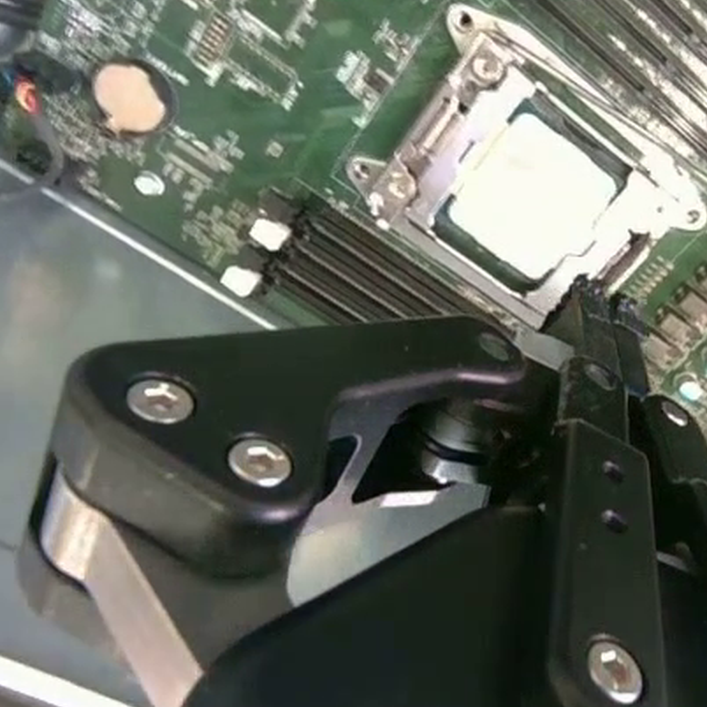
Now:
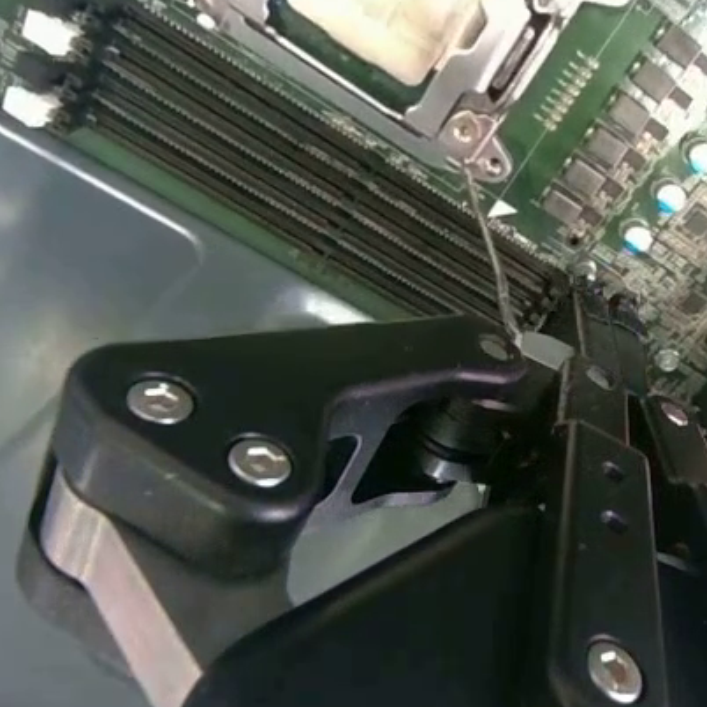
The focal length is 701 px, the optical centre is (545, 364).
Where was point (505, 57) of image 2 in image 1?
[607, 261]
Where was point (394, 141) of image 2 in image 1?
[510, 309]
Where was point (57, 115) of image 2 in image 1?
[260, 286]
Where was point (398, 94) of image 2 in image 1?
[522, 282]
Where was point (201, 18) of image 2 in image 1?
[379, 221]
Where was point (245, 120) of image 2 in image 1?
[397, 289]
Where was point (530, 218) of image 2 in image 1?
hidden
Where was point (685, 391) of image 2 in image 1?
out of view
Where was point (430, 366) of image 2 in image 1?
on the gripper
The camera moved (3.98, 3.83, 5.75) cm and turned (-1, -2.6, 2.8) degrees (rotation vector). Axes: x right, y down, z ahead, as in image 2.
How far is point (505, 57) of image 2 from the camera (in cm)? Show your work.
In image 1: (607, 261)
Lens distortion: small
Corrected for the turn = (607, 261) rotated by (1, 2.6, -2.8) degrees = (634, 244)
Disparity in y = 244 - 57 = 187 px
Pixels from centre = 244 - 364 = -120 px
Depth = (focal length * move down - pixels from centre * move ahead) / disparity = (701 * 3.83 - (-120) * 5.75) / 187 = (2684.83 - (-690)) / 187 = 3374.83 / 187 = 18.0 cm
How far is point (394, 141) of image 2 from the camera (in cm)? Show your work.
In image 1: (510, 309)
Lens distortion: small
Corrected for the turn = (510, 309) rotated by (1, 2.6, -2.8) degrees = (539, 298)
Disparity in y = 298 - 141 = 157 px
Pixels from centre = 298 - 364 = -66 px
Depth = (focal length * move down - pixels from centre * move ahead) / disparity = (701 * 3.83 - (-66) * 5.75) / 157 = (2684.83 - (-379.5)) / 157 = 3064.33 / 157 = 19.5 cm
